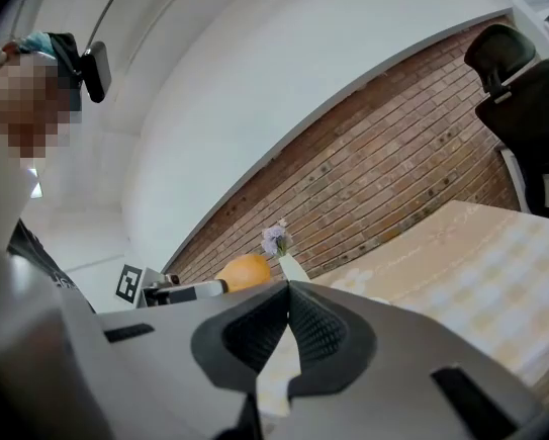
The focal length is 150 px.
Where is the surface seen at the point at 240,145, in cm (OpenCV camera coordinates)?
(-20.5, -43.0, 81.9)

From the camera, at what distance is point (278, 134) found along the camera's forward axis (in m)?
0.70

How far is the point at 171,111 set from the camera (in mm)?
1111

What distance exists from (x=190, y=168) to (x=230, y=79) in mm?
697

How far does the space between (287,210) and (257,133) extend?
1.570 feet

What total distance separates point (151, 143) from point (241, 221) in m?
1.47

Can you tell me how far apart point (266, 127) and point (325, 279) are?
813 millimetres

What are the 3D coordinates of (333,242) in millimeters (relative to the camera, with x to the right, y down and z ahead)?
(325, 128, 815)

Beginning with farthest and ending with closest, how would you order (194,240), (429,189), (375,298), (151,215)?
(151,215) → (194,240) → (429,189) → (375,298)

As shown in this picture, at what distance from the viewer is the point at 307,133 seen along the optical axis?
2.486ft

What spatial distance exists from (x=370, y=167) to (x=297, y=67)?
66.1cm

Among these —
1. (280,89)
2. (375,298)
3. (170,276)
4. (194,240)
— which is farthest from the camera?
(194,240)

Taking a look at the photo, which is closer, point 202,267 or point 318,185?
point 318,185

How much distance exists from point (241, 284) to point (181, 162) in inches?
50.26

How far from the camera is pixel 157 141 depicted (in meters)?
1.29

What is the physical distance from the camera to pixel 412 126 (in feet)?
1.65

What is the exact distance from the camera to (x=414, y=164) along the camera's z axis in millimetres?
542

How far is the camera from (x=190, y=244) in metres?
1.47

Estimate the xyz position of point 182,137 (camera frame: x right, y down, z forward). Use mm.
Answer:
(-770, -662, 1062)

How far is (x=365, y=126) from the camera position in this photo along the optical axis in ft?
2.02

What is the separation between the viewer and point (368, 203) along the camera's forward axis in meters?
0.69

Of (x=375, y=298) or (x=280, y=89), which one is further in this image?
(x=280, y=89)
